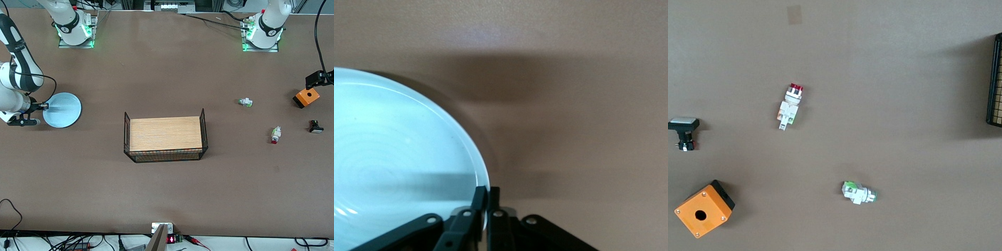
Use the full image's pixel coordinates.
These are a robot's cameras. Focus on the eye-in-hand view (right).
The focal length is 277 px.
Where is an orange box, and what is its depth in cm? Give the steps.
Pixel: (703, 209)
Endpoints: (686, 225), (727, 195)
Size in the image = sqrt((727 - 686)^2 + (225 - 195)^2) = 51 px
Actual size ≈ 9.5 cm
Depth = focal length * actual size / size in the image = 277 * 9.5 / 51 = 51.6 cm
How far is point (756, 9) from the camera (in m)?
0.474
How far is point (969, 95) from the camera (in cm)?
50.0
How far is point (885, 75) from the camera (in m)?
0.496
